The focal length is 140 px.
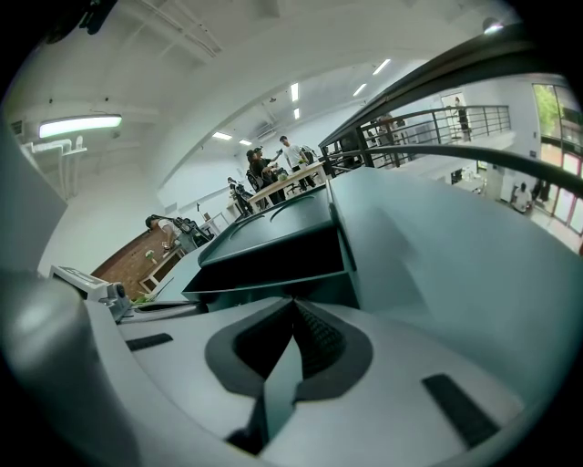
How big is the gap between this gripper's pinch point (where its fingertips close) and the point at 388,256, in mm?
125

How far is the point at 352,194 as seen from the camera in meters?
0.334

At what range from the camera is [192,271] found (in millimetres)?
448

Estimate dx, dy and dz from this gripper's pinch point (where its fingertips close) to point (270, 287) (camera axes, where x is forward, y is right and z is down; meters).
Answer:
(0.012, -0.013, -0.003)

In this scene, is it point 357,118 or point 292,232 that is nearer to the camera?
point 292,232

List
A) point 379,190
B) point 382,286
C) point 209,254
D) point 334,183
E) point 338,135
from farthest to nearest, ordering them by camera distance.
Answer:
point 338,135
point 334,183
point 379,190
point 209,254
point 382,286

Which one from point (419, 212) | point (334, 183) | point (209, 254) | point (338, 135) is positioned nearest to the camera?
point (419, 212)

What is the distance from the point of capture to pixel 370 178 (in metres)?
0.373

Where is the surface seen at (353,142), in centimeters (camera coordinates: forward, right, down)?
(216.8, 113.4, -163.2)

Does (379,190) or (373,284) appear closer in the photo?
(373,284)

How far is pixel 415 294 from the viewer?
0.301 ft

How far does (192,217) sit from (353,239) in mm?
4613

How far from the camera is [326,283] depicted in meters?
0.105

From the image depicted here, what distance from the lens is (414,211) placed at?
174 mm

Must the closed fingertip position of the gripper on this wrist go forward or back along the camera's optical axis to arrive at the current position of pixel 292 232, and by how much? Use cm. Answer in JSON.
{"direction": "forward", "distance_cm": 4.3}

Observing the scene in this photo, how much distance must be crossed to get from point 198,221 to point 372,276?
4.721 metres

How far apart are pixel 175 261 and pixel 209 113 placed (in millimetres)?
3260

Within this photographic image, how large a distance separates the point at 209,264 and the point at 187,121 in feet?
10.391

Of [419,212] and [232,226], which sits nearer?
[419,212]

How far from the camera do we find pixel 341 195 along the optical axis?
0.366 meters

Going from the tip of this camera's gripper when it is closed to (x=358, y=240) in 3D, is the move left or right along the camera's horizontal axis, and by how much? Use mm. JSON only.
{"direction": "right", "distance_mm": 103}

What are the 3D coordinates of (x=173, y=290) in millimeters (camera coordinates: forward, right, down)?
(377, -417, 207)

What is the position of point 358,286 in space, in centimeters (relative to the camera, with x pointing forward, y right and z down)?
(13.0, 6.9, 5.7)

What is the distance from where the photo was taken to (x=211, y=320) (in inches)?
2.39

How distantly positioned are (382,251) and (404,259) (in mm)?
29

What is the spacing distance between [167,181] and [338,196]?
3.966 metres

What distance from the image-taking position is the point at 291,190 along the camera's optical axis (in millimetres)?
5241
